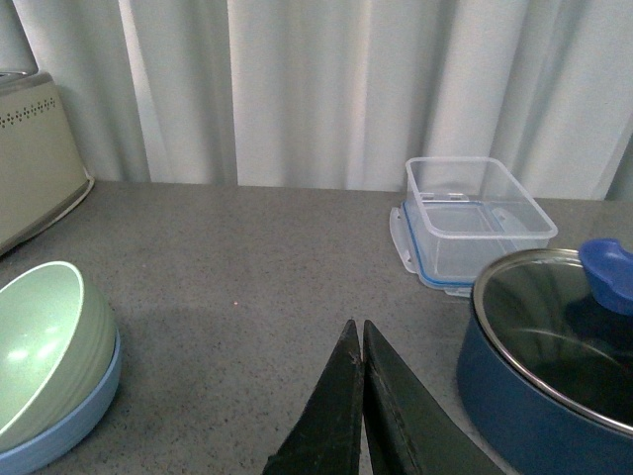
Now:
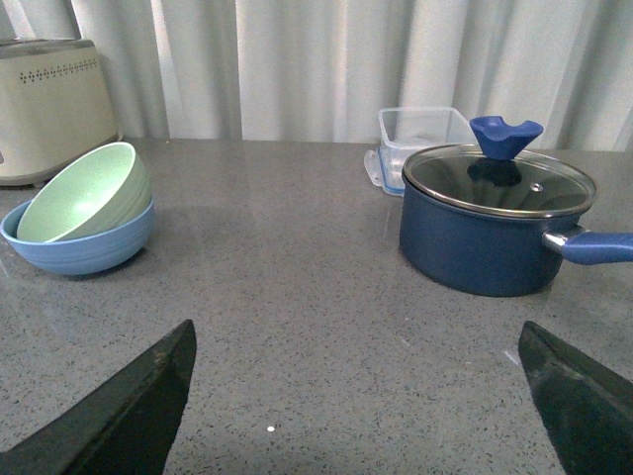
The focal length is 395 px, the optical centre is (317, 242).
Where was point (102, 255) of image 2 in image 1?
[38, 461]
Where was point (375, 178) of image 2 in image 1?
[408, 260]
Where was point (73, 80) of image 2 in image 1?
[24, 128]
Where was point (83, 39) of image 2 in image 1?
[39, 71]
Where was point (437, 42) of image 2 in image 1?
[479, 77]
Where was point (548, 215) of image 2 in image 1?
out of view
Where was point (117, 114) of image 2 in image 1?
[86, 155]
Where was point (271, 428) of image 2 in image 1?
out of view
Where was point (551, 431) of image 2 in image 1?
on the gripper
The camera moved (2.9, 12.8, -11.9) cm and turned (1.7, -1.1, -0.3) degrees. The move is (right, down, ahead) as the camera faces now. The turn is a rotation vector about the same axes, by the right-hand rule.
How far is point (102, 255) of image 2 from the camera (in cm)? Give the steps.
Match in image 1: (38, 461)
Lens distortion: small
Without the rotation = (38, 461) rotated by (-1.7, 1.1, 0.3) degrees = (43, 472)
Shift in y = 472 - 255 = 217 px
Pixels from centre = 472 - 242 = 230 px
Depth = (focal length × move down - pixels from centre × move ahead) / shift = (395 × 12.8 - 230 × (-11.9)) / 217 = (5056 - (-2737)) / 217 = 7793 / 217 = 35.9 cm
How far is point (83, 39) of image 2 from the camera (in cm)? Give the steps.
Match in image 1: (39, 71)
Lens distortion: small
Without the rotation = (39, 71) rotated by (-1.7, 1.1, 0.3) degrees = (54, 85)
Shift in y = 85 - 39 = 46 px
Pixels from centre = 85 - 242 = -157 px
Depth = (focal length × move down - pixels from centre × move ahead) / shift = (395 × 12.8 - (-157) × (-11.9)) / 46 = (5056 - 1868.3) / 46 = 3187.7 / 46 = 69.3 cm
